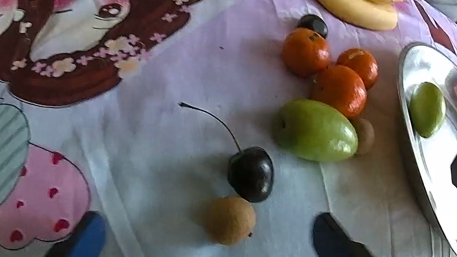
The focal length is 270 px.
<question>How far from the camera would you say the small brownish fruit @ 230,218 is?
(a) 19.4 centimeters
(b) 12.6 centimeters
(c) 30.0 centimeters</question>
<answer>b</answer>
<question>Do you know how wide the small brownish fruit @ 230,218 is?
(a) 1.2 centimeters
(b) 2.6 centimeters</question>
<answer>b</answer>
<question>Work out how far the small brownish fruit @ 230,218 is from the metal bowl @ 428,190.
(a) 1.9 centimeters
(b) 7.3 centimeters
(c) 3.7 centimeters
(d) 14.4 centimeters</question>
<answer>d</answer>
<question>How far does the camera sit from the metal bowl?
(a) 3.5 centimeters
(b) 27.6 centimeters
(c) 13.9 centimeters
(d) 7.0 centimeters</question>
<answer>c</answer>
